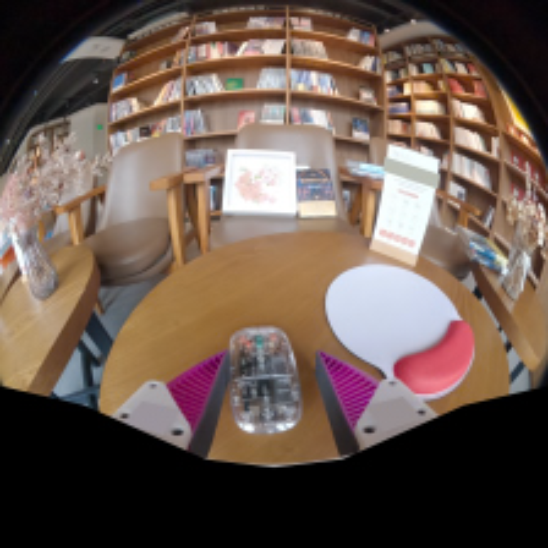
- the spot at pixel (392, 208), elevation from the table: 9 centimeters.
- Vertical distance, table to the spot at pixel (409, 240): 4 centimeters.
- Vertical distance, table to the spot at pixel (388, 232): 4 centimeters.
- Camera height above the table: 19 centimeters.
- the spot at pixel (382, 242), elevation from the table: 2 centimeters.
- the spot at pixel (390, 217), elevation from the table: 8 centimeters.
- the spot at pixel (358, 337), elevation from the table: 0 centimeters.
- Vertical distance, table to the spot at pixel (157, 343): 0 centimeters.
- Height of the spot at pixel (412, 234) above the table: 6 centimeters.
